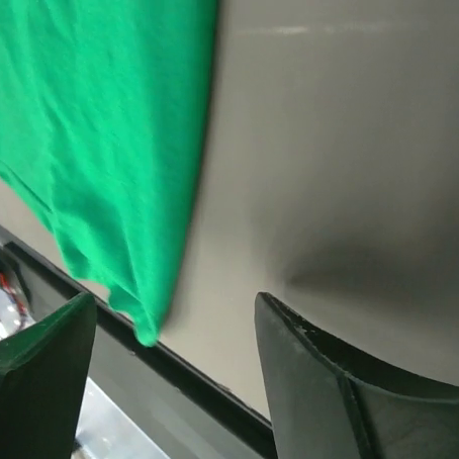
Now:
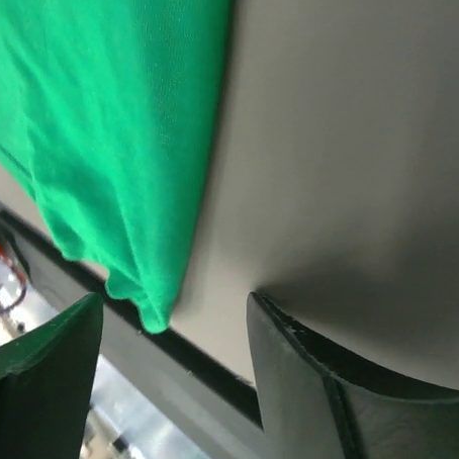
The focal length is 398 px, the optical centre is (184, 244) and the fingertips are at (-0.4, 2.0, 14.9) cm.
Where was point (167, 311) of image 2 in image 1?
[159, 321]
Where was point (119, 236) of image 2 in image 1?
[121, 254]
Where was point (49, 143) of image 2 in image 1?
[67, 175]
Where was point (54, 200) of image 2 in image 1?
[67, 224]
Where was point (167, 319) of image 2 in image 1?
[158, 331]
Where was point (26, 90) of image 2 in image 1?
[53, 134]
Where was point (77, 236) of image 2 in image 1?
[84, 257]
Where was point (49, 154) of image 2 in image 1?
[66, 185]
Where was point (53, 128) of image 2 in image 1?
[72, 164]
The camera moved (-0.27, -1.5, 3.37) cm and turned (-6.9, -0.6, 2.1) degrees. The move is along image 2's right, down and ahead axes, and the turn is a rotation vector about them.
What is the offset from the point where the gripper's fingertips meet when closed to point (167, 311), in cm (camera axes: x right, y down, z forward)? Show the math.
Same point in image 1: (159, 321)
Lens distortion: small
Without the rotation = (159, 321) rotated by (6.9, 0.6, -2.1) degrees = (165, 273)
Disparity in y = 273 - 311 = -38 px
Pixels from centre = 273 - 244 = 29 px
Depth = (focal length * move down - pixels from centre * move ahead) / disparity = (398 * (-1.5) - 29 * 3.37) / (-38) = (-597 - 97.73) / (-38) = -694.73 / (-38) = 18.3 cm
Right of the camera = (x - centre x) * depth / focal length = (167 - 184) * 18.3 / 398 = -0.8 cm
Down from the camera = (y - centre y) * depth / focal length = (311 - 244) * 18.3 / 398 = 3.1 cm
Offset = (right, down, depth) - fingertips = (-0.8, 3.1, 18.3) - (-0.4, 2.0, 14.9) = (-0.4, 1.1, 3.4) cm
Between the fingers? no
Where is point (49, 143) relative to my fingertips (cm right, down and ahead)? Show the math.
Same point in image 1: (67, 175)
Lens distortion: small
Without the rotation = (67, 175) rotated by (6.9, 0.6, -2.1) degrees = (65, 129)
Disparity in x = 65 - 49 = 16 px
Pixels from centre = 65 - 184 = -119 px
Depth = (focal length * move right - pixels from centre * move ahead) / disparity = (398 * (-0.27) - (-119) * 3.37) / 16 = (-107.46 - (-401.03)) / 16 = 293.57 / 16 = 18.3 cm
Right of the camera = (x - centre x) * depth / focal length = (49 - 184) * 18.3 / 398 = -6.2 cm
Down from the camera = (y - centre y) * depth / focal length = (143 - 244) * 18.3 / 398 = -4.6 cm
Offset = (right, down, depth) - fingertips = (-6.2, -4.6, 18.3) - (-0.4, 2.0, 14.9) = (-5.8, -6.6, 3.4) cm
Between the fingers? no
